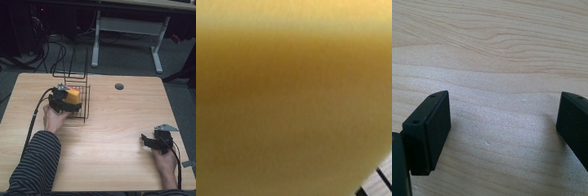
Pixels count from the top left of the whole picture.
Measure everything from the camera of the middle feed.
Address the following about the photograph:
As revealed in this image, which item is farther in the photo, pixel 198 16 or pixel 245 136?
pixel 245 136

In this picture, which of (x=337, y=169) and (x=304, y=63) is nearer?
(x=304, y=63)

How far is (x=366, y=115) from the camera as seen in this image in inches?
2.78

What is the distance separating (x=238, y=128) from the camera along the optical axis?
0.225 ft

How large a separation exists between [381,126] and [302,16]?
0.038 meters

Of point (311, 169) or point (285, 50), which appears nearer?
point (285, 50)

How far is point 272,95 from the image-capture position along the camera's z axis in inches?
2.38

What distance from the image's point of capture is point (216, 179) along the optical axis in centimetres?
9.0

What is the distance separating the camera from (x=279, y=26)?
48 mm

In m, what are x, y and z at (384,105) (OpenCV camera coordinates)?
(0.019, 0.002, 0.068)

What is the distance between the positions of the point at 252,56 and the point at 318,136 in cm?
3.3

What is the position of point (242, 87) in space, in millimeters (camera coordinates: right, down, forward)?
(-10, -2, 57)

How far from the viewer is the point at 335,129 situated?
0.074 meters

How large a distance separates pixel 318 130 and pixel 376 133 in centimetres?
1.6

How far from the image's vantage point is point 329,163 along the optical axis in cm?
9.1

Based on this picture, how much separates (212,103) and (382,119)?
39 millimetres

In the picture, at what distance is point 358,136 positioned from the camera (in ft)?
0.259
